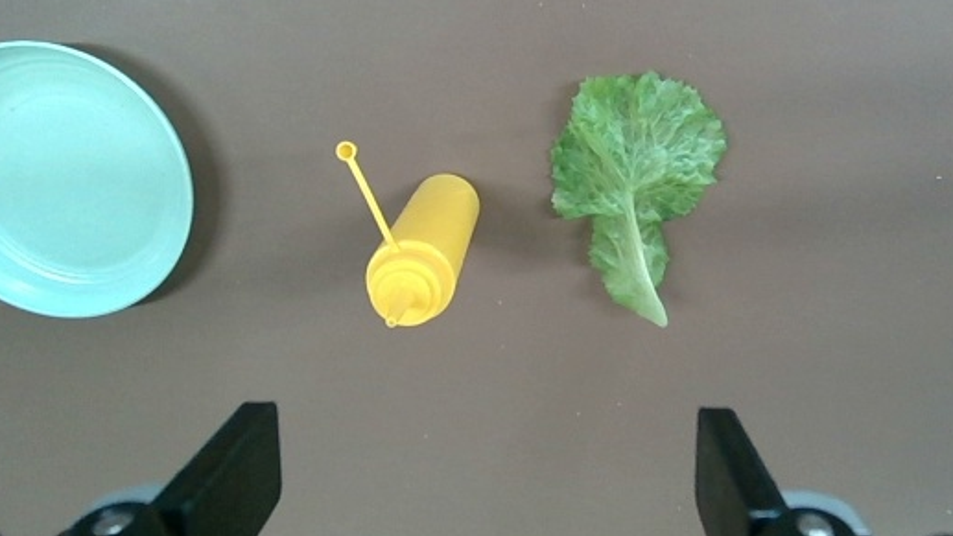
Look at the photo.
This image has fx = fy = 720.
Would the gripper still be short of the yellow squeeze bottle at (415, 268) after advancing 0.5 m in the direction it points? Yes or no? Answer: no
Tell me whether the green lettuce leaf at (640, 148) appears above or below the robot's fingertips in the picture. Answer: above
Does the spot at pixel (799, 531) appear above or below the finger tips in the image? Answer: below
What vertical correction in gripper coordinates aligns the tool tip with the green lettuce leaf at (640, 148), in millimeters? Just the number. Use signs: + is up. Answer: 34
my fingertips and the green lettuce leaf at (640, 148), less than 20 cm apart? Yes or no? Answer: no
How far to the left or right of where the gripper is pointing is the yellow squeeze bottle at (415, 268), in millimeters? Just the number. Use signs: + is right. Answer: -51
